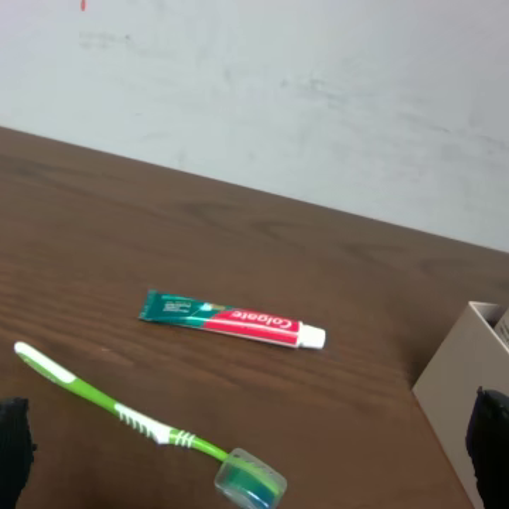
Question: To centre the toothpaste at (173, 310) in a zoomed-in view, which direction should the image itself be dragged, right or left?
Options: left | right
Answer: right

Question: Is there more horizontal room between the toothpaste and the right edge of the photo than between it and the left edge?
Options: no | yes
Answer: yes

